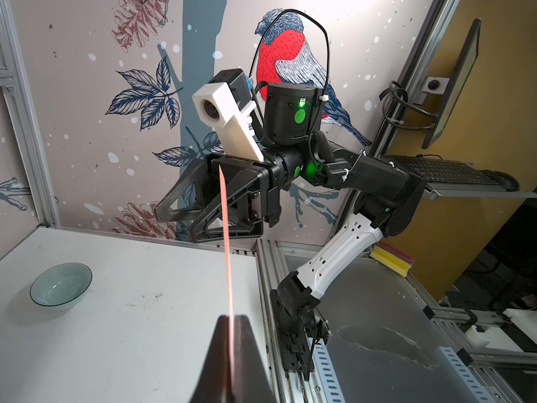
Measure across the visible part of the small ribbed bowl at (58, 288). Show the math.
Real span ≈ 10.4 cm
Opposite edges: (42, 273), (82, 296)
Span in the image = √((82 − 42)² + (296 − 273)²) = 46 px
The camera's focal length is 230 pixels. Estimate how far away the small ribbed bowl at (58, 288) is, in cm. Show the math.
Distance = focal length × real span / span in the image = 230 × 10.4 / 46 = 52.0 cm
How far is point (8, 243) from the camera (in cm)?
65.7
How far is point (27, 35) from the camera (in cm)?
54.5
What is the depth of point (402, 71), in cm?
61.2
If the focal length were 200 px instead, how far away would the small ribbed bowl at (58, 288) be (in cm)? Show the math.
Distance = focal length × real span / span in the image = 200 × 10.4 / 46 = 45.2 cm
